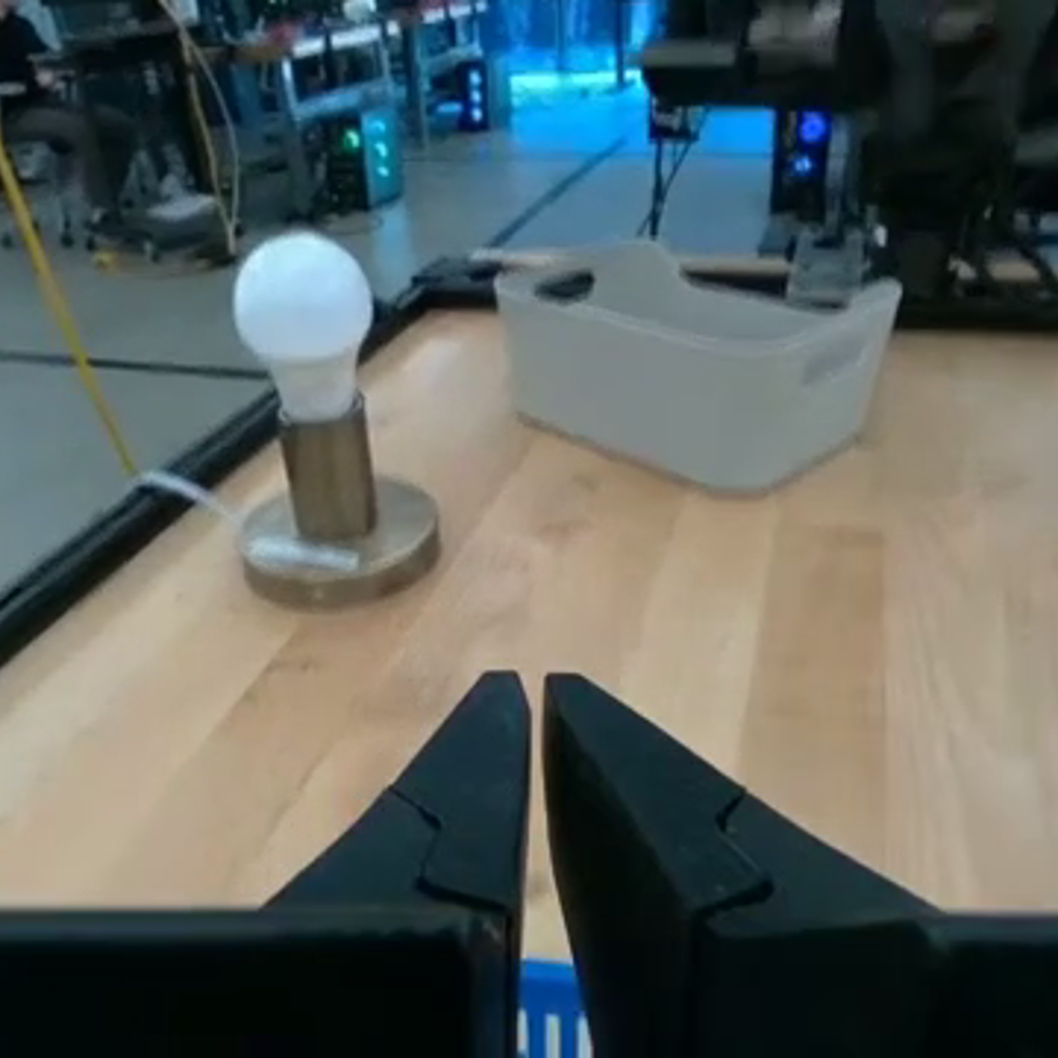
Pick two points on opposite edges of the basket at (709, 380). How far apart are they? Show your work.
Physical size ≈ 20.5 cm
Edge pixels: (506, 337), (871, 396)
Apparent size = √((871 - 506)² + (396 - 337)²) = 370 px
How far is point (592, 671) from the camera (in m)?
0.385
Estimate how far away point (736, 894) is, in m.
0.060
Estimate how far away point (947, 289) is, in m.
0.675
